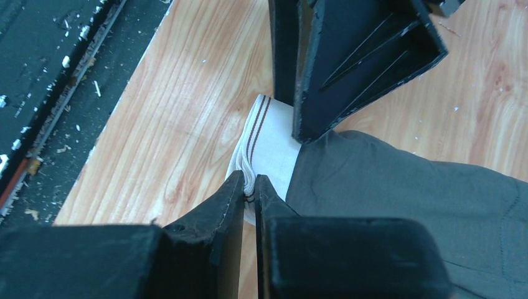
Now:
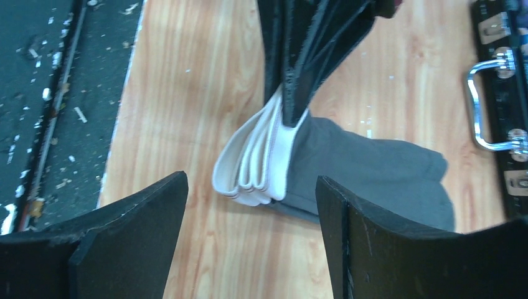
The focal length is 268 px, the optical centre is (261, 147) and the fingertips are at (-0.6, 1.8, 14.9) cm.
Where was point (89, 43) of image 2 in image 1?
[124, 24]
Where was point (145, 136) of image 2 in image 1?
[143, 118]
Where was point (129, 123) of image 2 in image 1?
[132, 102]
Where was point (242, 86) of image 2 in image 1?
[259, 86]
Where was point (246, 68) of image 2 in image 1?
[268, 68]
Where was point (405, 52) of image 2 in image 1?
[483, 81]
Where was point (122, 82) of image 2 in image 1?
[137, 62]
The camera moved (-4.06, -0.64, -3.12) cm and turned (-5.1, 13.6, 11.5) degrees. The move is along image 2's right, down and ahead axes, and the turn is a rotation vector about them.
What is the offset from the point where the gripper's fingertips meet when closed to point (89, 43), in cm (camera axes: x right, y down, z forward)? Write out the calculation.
Same point in image 1: (124, 24)
Lens distortion: small
Without the rotation = (124, 24) rotated by (5.1, -13.6, -11.5) degrees = (-11, 12)
Shift in x = -11 - 89 = -100 px
Pixels from centre = -11 - 261 = -272 px
Depth = (focal length * move right - pixels from centre * move ahead) / shift = (268 * (-4.06) - (-272) * (-3.12)) / (-100) = (-1088.08 - 848.64) / (-100) = -1936.72 / (-100) = 19.4 cm
Right of the camera: about -12.6 cm
Down from the camera: about -7.7 cm
Offset = (right, down, depth) - fingertips = (-12.6, -7.7, 19.4) - (-0.6, 1.8, 14.9) = (-12.0, -9.5, 4.5) cm
Between the fingers? no
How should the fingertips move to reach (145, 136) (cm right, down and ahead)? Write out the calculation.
Same point in image 1: (143, 118)
Lens distortion: small
Without the rotation = (143, 118) rotated by (5.1, -13.6, -11.5) degrees = (48, 123)
Shift in x = 48 - 145 = -97 px
Pixels from centre = 48 - 261 = -213 px
Depth = (focal length * move right - pixels from centre * move ahead) / shift = (268 * (-4.06) - (-213) * (-3.12)) / (-97) = (-1088.08 - 664.56) / (-97) = -1752.64 / (-97) = 18.1 cm
Right of the camera = (x - centre x) * depth / focal length = (145 - 261) * 18.1 / 268 = -7.8 cm
Down from the camera = (y - centre y) * depth / focal length = (136 - 147) * 18.1 / 268 = -0.7 cm
Offset = (right, down, depth) - fingertips = (-7.8, -0.7, 18.1) - (-0.6, 1.8, 14.9) = (-7.2, -2.5, 3.2) cm
Between the fingers? no
